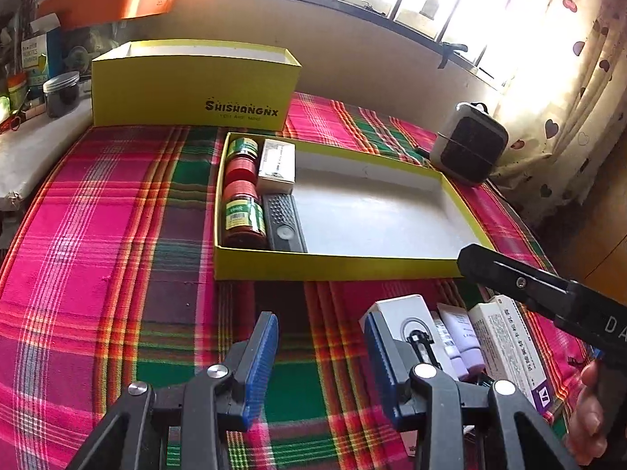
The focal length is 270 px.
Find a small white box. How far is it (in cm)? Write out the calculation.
Position in the image: (276, 174)
Opposite edges: (259, 166), (295, 170)
Size in pixels = sqrt((295 - 259)^2 + (170 - 166)^2) = 36 px
True size ≈ 3.1 cm
Distance from the camera = focal length * true size / size in pixels = 270 * 3.1 / 36 = 23.2 cm
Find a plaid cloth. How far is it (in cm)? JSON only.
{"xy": [107, 296], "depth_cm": 14.1}
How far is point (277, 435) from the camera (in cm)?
12.7
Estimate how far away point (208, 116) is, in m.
0.296
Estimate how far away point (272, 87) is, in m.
0.290
